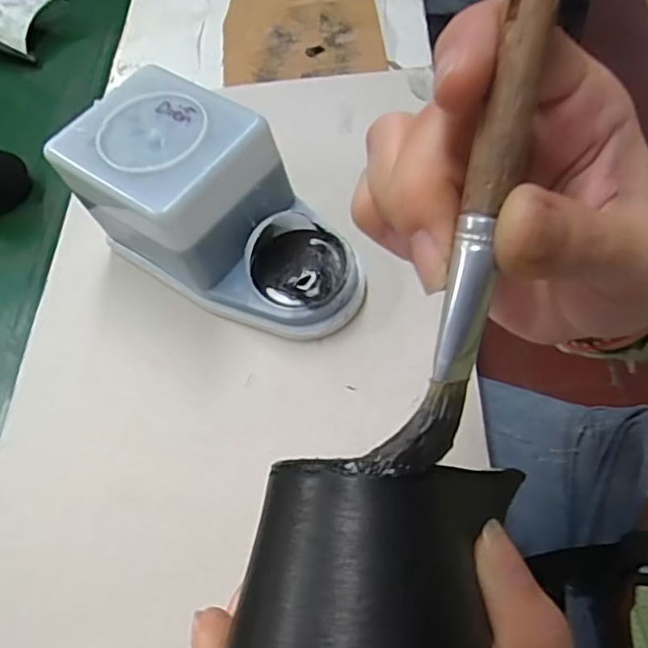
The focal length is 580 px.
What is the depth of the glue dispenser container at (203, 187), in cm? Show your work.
Edge pixels: (122, 79), (319, 339)
Physical size ~ 21.6 cm
Apparent size = sqrt((319 - 122)**2 + (339 - 79)**2) = 326 px
Distance from the camera = focal length * physical size / apparent size = 580 * 21.6 / 326 = 38.4 cm
